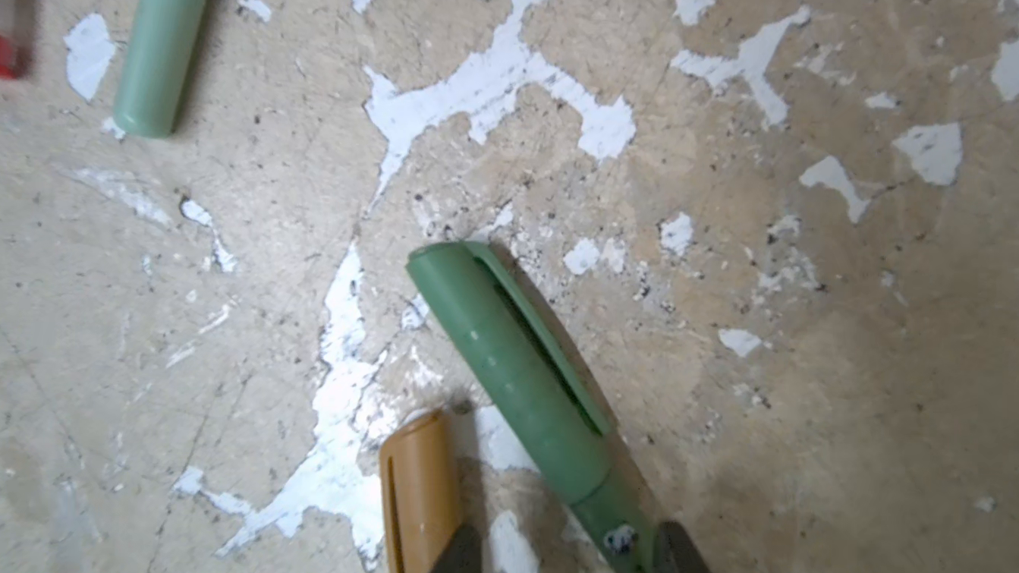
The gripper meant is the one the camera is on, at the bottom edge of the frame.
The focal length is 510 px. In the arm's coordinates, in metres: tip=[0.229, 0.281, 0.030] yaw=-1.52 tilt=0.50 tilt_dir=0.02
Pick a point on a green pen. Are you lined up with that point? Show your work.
Green pen: at (501, 338)
Spot straight below the gripper: (563, 511)
Gap right in the image ~ -0.013 m
Gap up in the image ~ 0.038 m
Image right, in the arm's axes = (cos(yaw), sin(yaw)) = (cos(-1.52), sin(-1.52)) = (0.051, -0.999)
Image up, in the arm's axes = (-sin(yaw), cos(yaw)) = (0.999, 0.051)
Move = gap right * image right + gap up * image up = -0.013 * (0.051, -0.999) + 0.038 * (0.999, 0.051) = (0.037, 0.015) m
Goal = tip + move = (0.229, 0.281) + (0.037, 0.015) = (0.266, 0.296) m
Distance to move = sqrt(0.037**2 + 0.015**2) = 0.040 m
Lined up (within 0.02 m)? 0.040 >= 0.02, so no
